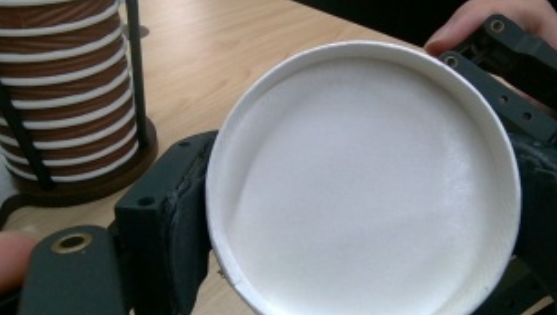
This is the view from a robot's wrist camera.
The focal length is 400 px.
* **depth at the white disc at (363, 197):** 8.7 cm.
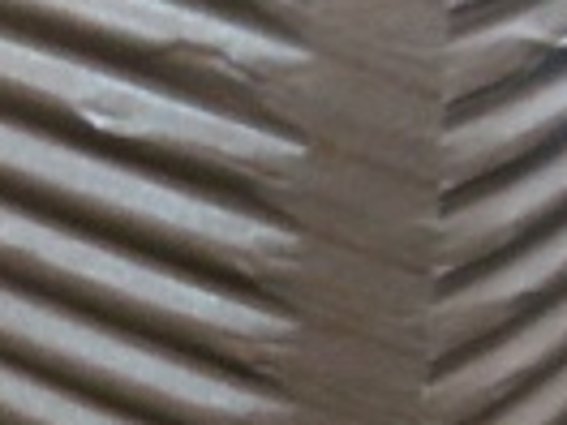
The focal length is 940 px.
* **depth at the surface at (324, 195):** 4.4 cm.
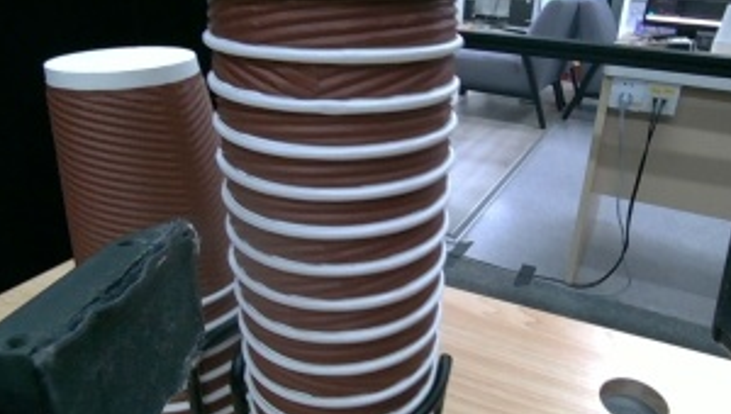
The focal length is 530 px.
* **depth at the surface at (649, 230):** 203.1 cm.
